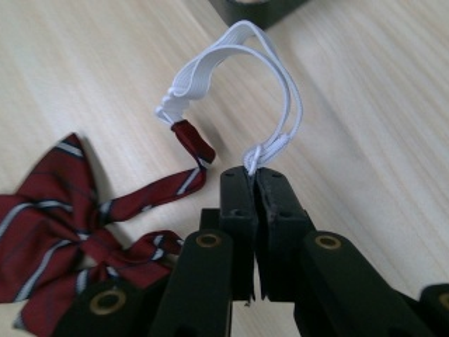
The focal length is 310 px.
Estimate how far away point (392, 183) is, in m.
0.167
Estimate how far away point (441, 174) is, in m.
0.165
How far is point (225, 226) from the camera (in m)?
0.078
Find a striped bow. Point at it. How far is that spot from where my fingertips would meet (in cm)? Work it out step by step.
Where the fingertips would meet: pixel (243, 191), depth ≈ 11.2 cm
Striped bow: pixel (42, 225), depth ≈ 16.9 cm
Ahead = object depth − fingertip depth = 16.9 − 11.2 = 5.7 cm
Right of the fingertips ≈ -10.8 cm
Down from the fingertips ≈ 2.3 cm
Distance = √(ahead² + right² + down²) = √(5.7² + (-10.8)² + 2.3²) = 12.4 cm
